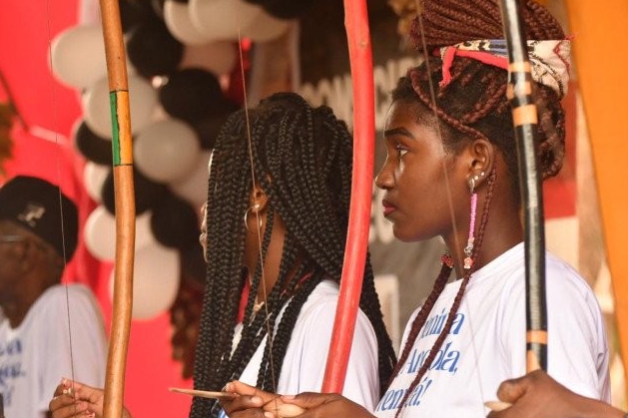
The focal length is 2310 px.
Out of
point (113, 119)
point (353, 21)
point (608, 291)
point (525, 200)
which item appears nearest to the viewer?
point (525, 200)

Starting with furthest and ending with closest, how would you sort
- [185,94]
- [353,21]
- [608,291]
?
[185,94], [608,291], [353,21]

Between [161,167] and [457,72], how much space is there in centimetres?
260

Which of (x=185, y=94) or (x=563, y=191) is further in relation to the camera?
(x=185, y=94)

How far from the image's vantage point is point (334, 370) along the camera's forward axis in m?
2.98

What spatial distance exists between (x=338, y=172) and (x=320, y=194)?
14cm

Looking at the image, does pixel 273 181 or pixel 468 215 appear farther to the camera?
pixel 273 181

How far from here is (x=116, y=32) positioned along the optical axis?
3702 mm

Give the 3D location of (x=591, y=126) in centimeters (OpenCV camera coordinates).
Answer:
(53, -16, 443)

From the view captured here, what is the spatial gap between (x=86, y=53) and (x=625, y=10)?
2186 millimetres

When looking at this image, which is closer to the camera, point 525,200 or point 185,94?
point 525,200

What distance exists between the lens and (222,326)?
4135 millimetres

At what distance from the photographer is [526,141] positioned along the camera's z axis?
7.36 feet

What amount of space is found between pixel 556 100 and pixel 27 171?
3541 millimetres

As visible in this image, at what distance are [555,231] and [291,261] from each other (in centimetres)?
90

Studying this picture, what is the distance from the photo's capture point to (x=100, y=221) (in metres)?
6.05

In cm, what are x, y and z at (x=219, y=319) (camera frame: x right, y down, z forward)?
(-17, 20, 418)

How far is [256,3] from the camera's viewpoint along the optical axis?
218 inches

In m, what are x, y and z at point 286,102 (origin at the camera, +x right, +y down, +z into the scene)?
(-0.05, -0.20, 4.30)

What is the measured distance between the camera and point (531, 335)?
2.18 metres

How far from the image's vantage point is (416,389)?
3.10 m

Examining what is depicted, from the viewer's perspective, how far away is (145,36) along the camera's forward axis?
5905mm

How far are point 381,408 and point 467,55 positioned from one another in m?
0.51
